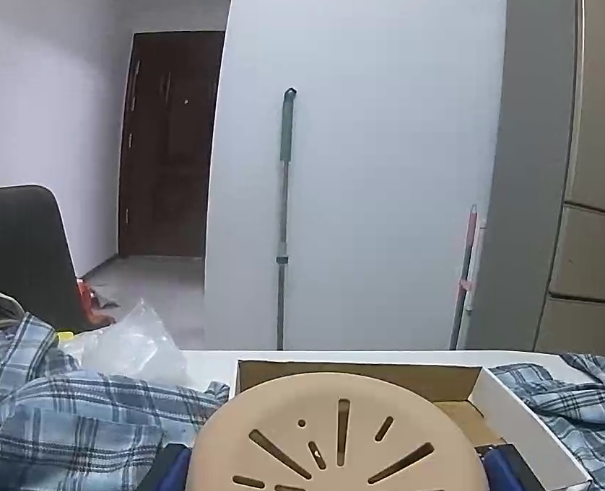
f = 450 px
Q: Find the depth of the mop at <284, 203>. (in meters) No need to be exact.
A: Approximately 1.4 meters.
Q: Depth check: is the black chair at <2, 246> in front of the open cardboard box at <528, 428> from the camera's point of view? (Y/N)
A: N
Q: Quick one: depth of the point at <370, 314> (meters)? No need to be exact.
A: 1.5 meters from the camera.
